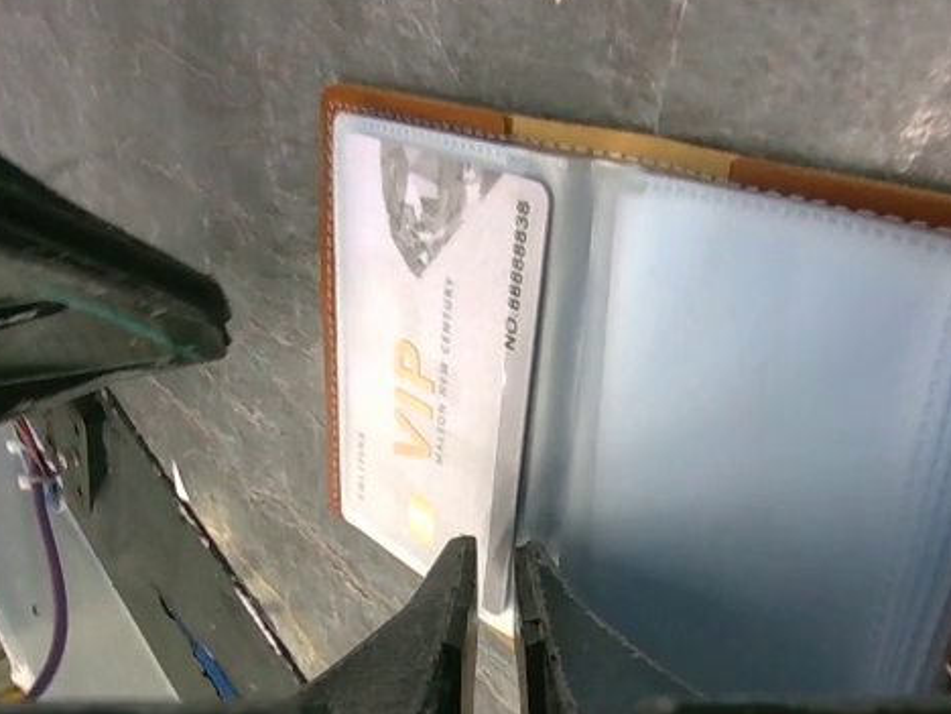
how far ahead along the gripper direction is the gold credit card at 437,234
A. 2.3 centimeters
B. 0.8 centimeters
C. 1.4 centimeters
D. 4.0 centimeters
D.
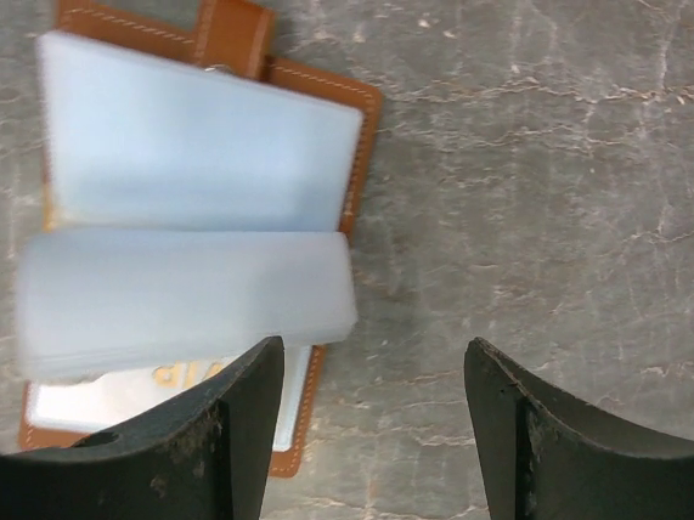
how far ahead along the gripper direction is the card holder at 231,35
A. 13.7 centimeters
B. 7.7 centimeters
B.
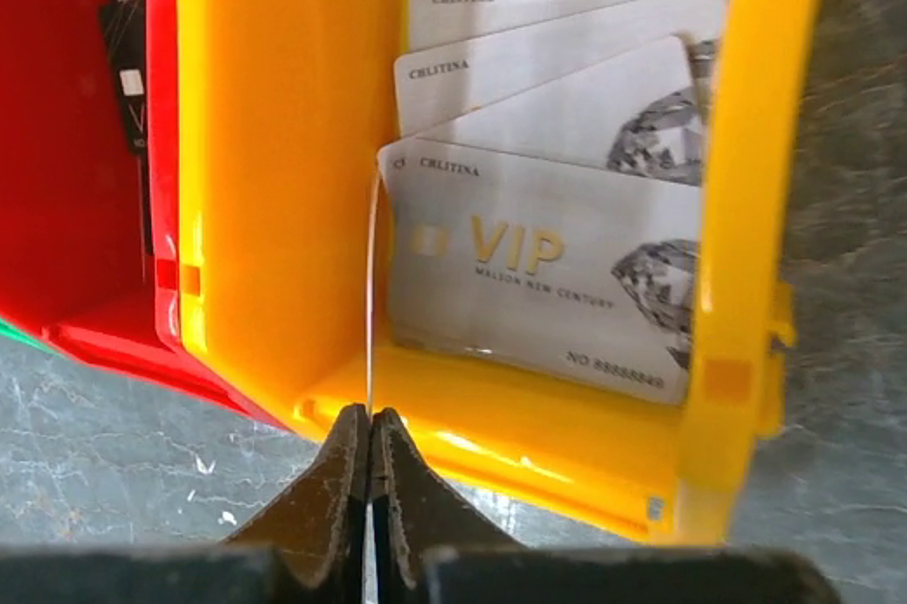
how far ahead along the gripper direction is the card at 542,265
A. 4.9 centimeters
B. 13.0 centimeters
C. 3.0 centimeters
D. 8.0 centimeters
A.
